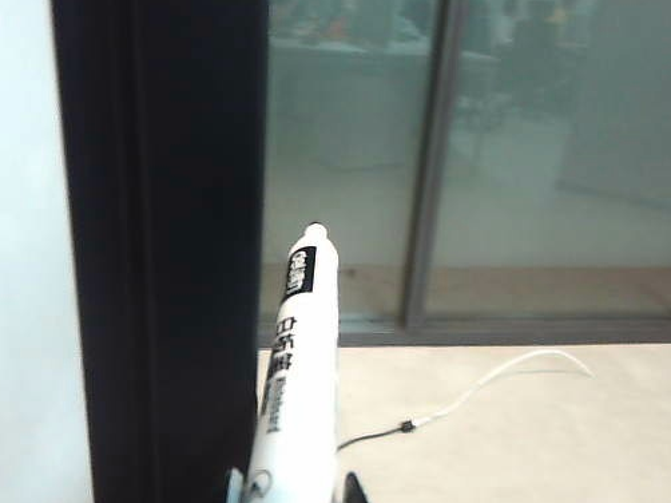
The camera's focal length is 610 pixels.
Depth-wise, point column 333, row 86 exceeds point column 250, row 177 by 1.50 m.
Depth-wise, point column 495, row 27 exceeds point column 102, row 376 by 1.47 m.
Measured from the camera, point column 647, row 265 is 1.95 m away.
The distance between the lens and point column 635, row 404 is 1.77 m.
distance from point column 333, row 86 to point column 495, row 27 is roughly 0.45 m
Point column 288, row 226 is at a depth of 1.76 m.
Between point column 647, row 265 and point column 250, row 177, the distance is 2.11 m.
